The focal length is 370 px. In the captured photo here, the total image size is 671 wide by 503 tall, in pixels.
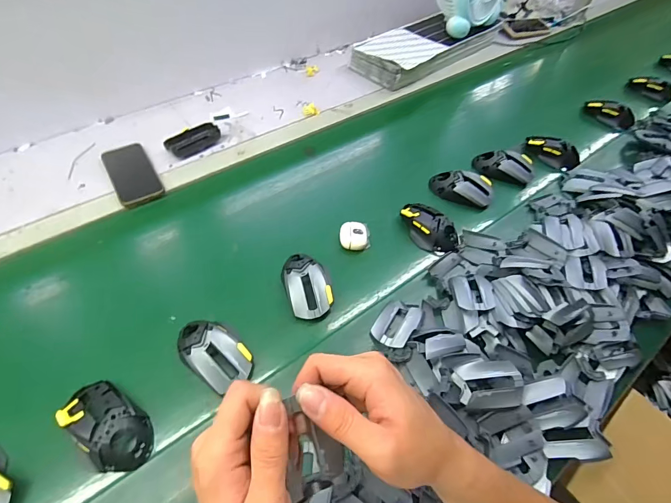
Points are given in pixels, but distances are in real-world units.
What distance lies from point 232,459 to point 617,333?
548mm

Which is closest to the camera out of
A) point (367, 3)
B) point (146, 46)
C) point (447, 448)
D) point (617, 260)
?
point (447, 448)

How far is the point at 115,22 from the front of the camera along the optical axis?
86.9 centimetres

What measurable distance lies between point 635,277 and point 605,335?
13.8 cm

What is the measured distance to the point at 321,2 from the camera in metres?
1.054

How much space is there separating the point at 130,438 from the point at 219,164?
48.9 centimetres

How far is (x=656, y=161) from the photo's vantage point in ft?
2.440

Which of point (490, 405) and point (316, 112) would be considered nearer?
point (490, 405)

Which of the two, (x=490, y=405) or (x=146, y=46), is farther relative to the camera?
(x=146, y=46)

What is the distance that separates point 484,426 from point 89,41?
1.114m

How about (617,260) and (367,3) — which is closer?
(617,260)

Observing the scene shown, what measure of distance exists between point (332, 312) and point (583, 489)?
41.0 centimetres

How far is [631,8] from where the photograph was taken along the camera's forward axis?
5.165 ft

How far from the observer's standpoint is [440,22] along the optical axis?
1008 millimetres

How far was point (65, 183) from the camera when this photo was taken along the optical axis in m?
0.665

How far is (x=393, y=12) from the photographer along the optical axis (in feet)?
3.546

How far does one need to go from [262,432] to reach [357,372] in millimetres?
67

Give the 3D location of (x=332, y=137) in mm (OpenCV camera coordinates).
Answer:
(-7, -246, 790)

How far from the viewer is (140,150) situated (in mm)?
714

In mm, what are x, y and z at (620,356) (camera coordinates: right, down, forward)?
(400, 147, 523)

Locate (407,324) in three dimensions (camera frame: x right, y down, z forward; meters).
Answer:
(0.100, 0.101, 0.514)

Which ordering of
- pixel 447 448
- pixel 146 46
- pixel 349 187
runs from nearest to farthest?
1. pixel 447 448
2. pixel 349 187
3. pixel 146 46

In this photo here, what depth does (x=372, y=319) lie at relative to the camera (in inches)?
20.89
